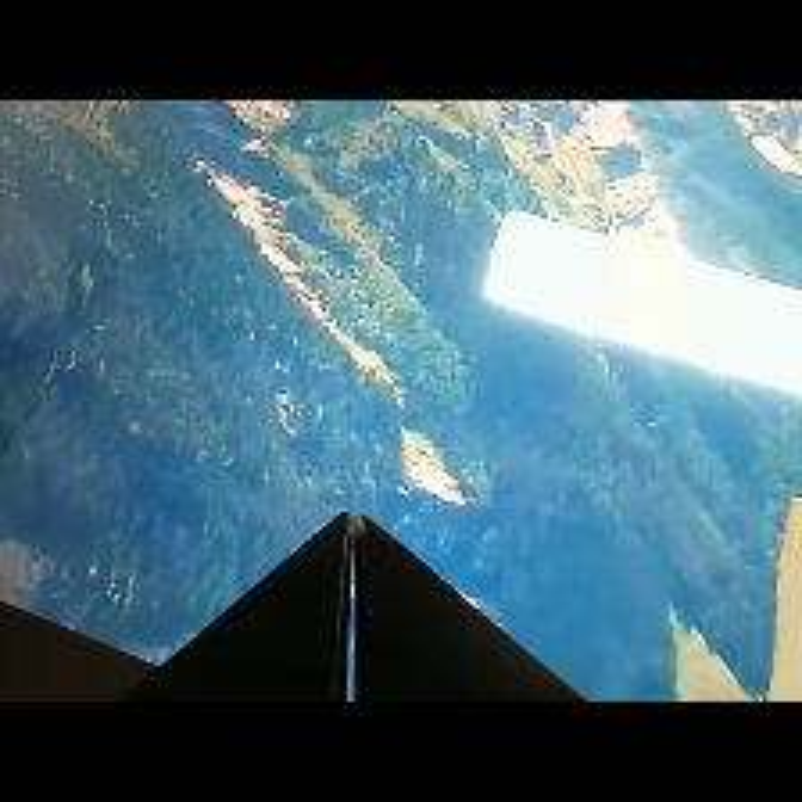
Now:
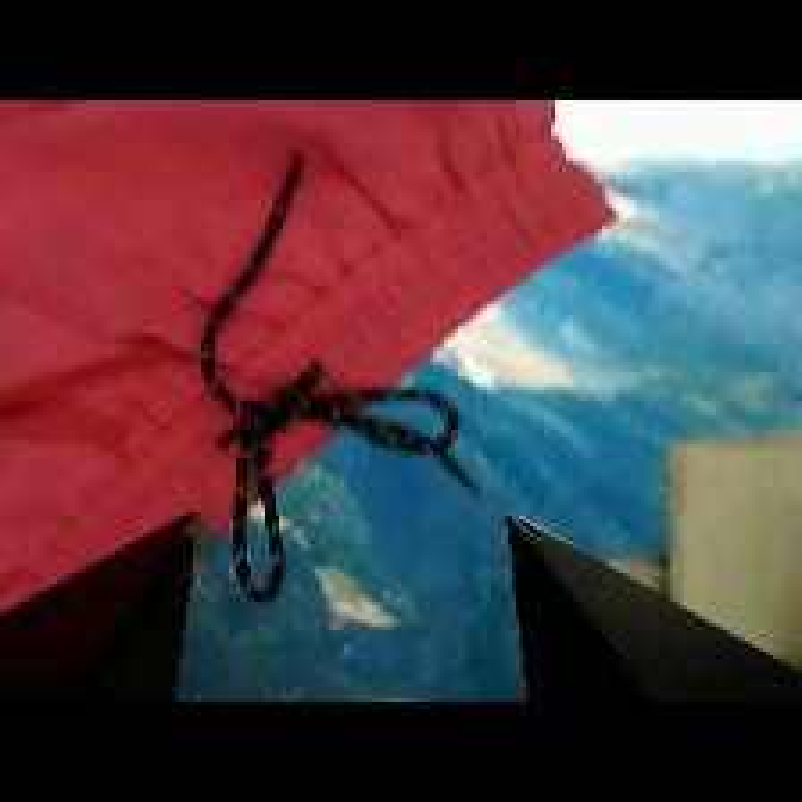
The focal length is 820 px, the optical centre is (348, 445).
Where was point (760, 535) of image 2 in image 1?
out of view
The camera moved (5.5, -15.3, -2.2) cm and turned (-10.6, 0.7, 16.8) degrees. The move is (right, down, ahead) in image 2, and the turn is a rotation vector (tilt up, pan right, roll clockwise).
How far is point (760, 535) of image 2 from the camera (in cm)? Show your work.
Same point in image 1: out of view, so can't triangulate
Estimated depth ≈ 32.7 cm
